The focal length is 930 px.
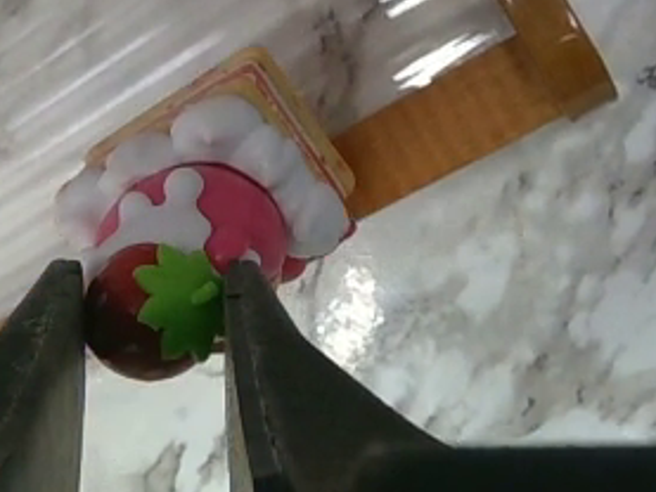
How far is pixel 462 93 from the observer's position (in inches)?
8.02

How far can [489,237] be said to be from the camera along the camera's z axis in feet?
0.761

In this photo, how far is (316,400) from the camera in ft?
0.301

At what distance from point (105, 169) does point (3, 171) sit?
0.111 meters

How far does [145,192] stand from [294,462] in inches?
3.48

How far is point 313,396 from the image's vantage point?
9.3 centimetres

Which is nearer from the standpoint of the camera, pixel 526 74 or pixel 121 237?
pixel 121 237

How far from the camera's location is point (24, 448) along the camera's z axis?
0.283 feet

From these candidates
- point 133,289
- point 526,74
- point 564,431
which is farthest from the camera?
point 564,431

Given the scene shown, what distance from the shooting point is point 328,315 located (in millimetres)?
245

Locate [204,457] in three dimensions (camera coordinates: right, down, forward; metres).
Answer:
(-0.035, 0.058, 0.260)

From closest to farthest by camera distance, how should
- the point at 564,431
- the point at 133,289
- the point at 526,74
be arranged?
the point at 133,289 → the point at 526,74 → the point at 564,431

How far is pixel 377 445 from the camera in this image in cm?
8.0

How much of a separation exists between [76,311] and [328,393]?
46 mm

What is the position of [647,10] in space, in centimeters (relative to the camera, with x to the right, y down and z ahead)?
(7.1, -5.3, 21.5)

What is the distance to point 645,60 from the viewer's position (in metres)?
0.217

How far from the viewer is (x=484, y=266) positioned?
23.3 centimetres

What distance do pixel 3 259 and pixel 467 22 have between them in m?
0.147

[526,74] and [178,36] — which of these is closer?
[526,74]

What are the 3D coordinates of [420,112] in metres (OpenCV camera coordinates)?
(0.020, -0.029, 0.206)

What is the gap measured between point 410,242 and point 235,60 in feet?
0.242

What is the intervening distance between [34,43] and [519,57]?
0.445 feet

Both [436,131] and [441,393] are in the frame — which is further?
[441,393]
